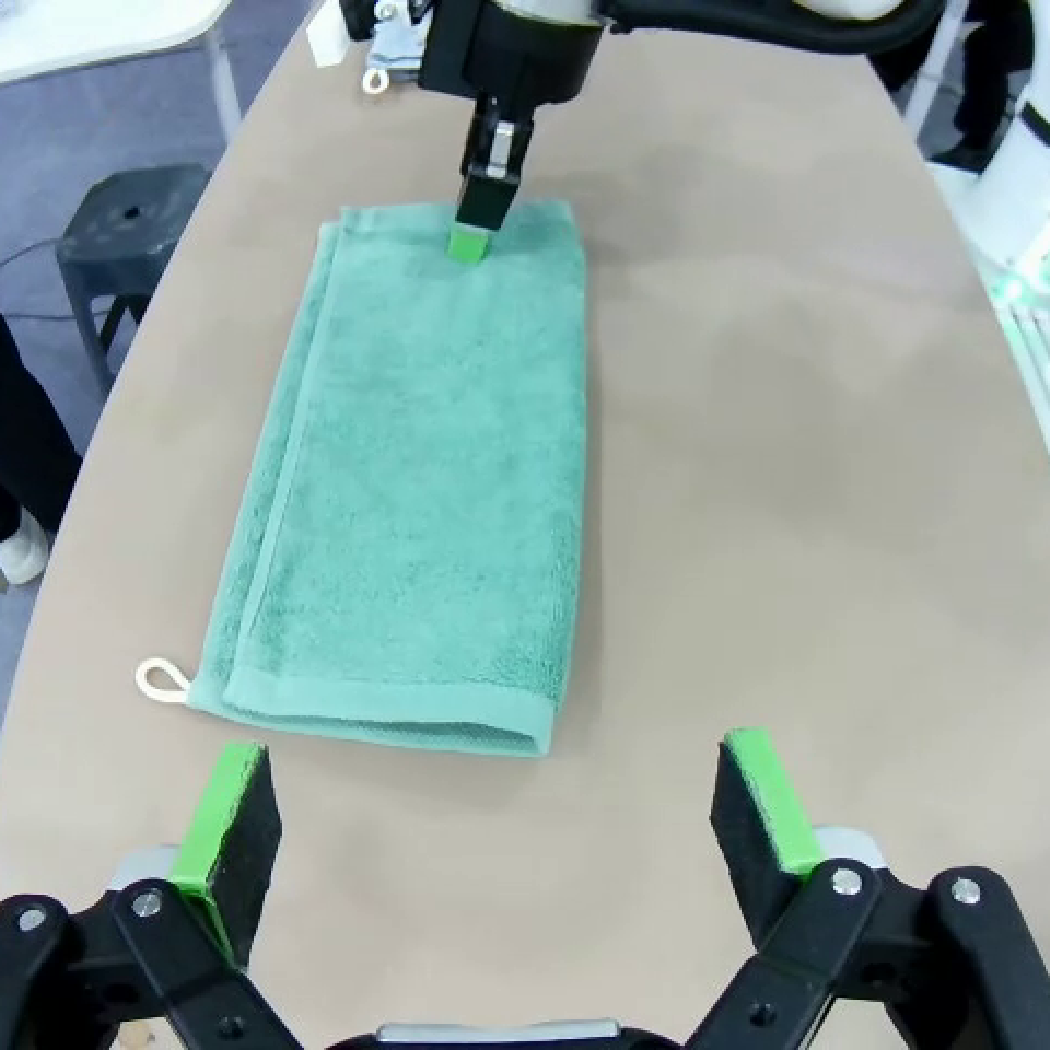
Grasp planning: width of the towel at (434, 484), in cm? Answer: 17.9
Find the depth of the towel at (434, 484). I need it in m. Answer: 0.411
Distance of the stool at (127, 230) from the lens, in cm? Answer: 121.5
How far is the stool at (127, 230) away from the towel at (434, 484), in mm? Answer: 1131
